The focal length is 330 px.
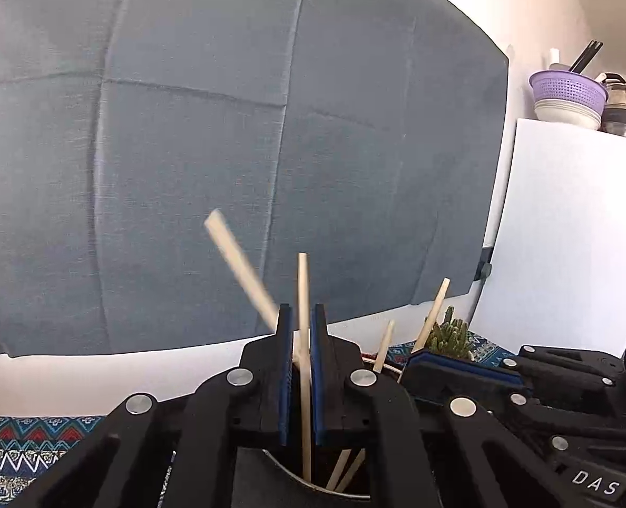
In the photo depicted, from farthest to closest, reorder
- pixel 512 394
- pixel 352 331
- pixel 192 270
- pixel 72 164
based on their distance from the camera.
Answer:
pixel 352 331 → pixel 192 270 → pixel 72 164 → pixel 512 394

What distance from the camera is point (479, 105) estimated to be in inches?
22.26

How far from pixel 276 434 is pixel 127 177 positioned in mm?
294

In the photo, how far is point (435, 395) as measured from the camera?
0.114 meters

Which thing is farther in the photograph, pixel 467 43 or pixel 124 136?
pixel 467 43

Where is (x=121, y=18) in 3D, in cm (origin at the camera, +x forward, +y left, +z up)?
(21.1, 18.4, 22.6)

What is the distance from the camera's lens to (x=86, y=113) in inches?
9.03

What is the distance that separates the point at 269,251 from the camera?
0.398m

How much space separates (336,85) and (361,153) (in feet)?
0.327

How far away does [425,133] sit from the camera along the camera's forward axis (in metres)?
0.490

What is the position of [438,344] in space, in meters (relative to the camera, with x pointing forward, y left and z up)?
(0.348, -0.146, -0.106)

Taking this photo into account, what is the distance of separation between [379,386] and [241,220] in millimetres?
309

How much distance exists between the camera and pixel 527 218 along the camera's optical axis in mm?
690

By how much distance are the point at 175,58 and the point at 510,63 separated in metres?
0.784

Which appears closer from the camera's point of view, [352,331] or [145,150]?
[145,150]

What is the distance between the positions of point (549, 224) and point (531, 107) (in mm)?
369

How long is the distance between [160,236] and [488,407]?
32.2 centimetres

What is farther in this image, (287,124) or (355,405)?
(287,124)

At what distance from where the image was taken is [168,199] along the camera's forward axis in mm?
307

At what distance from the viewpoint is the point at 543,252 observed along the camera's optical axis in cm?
65.9

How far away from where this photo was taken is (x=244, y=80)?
12.08 inches

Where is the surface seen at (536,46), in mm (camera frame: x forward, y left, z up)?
(678, -715, 631)

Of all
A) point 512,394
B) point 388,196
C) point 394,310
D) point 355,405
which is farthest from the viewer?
point 394,310
